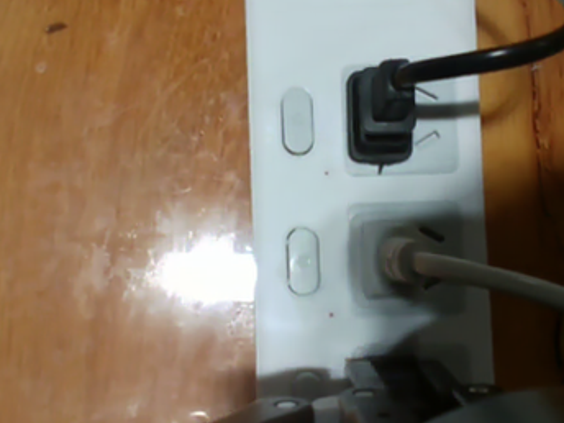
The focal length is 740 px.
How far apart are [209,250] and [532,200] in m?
0.111

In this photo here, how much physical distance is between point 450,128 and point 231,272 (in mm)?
86

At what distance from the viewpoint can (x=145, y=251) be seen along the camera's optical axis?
0.827 feet

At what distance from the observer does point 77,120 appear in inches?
10.09

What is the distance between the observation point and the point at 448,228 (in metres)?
0.212

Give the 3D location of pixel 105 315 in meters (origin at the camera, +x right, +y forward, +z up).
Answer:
(-0.060, 0.250, -0.035)

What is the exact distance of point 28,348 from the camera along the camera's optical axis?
9.83 inches

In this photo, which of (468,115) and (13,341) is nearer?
(468,115)

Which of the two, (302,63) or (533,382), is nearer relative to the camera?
(302,63)

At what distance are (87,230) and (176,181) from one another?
0.035 m

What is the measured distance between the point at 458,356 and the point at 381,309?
25 millimetres

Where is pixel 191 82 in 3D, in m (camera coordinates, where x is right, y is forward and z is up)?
(-0.032, 0.257, 0.045)

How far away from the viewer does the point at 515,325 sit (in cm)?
24.9

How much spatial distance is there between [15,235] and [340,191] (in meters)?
0.114

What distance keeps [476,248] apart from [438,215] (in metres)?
0.014

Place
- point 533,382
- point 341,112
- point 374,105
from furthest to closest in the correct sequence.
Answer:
point 533,382
point 341,112
point 374,105

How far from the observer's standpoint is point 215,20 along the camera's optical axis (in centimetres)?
25.9

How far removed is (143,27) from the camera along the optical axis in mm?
259

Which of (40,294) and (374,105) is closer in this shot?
(374,105)

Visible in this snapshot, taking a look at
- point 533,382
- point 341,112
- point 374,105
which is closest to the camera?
point 374,105

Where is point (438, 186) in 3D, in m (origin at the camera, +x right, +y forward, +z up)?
(0.046, 0.219, 0.007)

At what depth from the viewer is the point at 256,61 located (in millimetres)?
225

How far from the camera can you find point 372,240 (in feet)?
0.693
